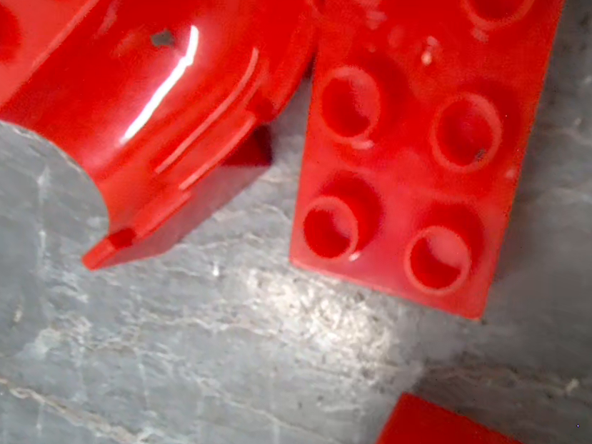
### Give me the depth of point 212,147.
0.083 meters

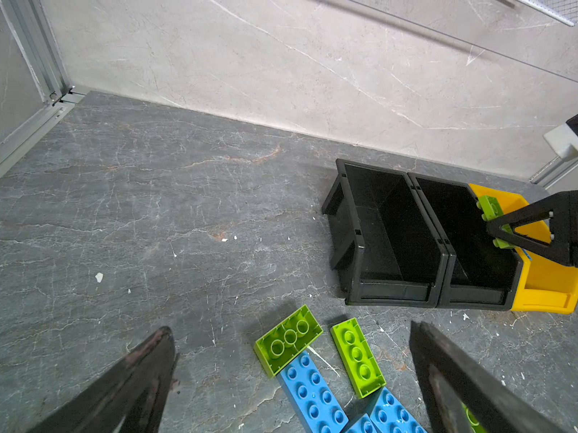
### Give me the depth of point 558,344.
0.346 meters

